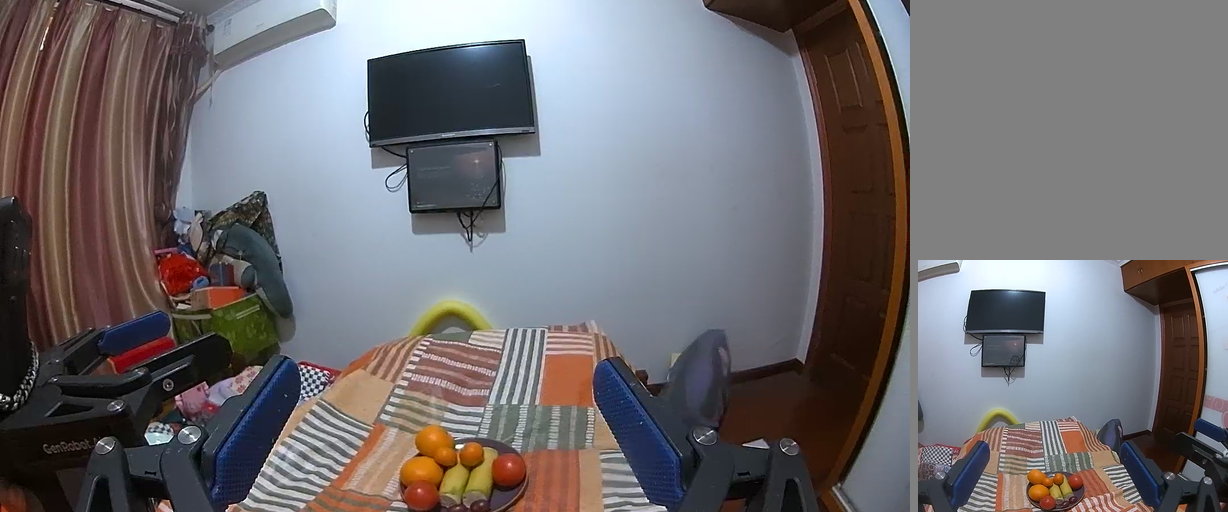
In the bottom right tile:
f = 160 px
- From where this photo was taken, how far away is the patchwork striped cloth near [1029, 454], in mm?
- ~629 mm
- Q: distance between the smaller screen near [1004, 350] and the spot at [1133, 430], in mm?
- ~1960 mm
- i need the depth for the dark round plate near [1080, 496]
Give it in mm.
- ~407 mm
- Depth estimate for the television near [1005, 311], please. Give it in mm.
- ~1207 mm
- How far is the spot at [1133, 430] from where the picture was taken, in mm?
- ~2129 mm
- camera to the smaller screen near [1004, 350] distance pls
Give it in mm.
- ~1246 mm
